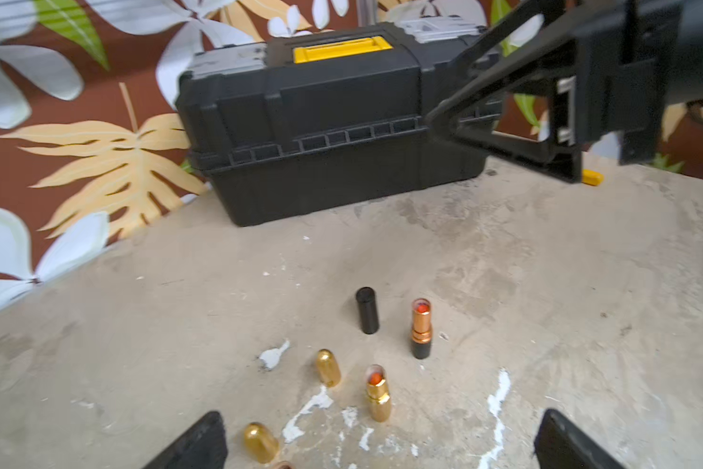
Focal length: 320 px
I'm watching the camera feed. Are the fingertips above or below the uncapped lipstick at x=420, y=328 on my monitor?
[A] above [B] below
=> [B]
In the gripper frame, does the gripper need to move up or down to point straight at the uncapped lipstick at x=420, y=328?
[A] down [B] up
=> [A]
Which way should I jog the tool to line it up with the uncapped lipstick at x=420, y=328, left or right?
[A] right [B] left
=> [A]
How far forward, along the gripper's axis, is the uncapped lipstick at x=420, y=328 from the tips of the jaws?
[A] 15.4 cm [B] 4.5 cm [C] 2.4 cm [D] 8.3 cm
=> [A]
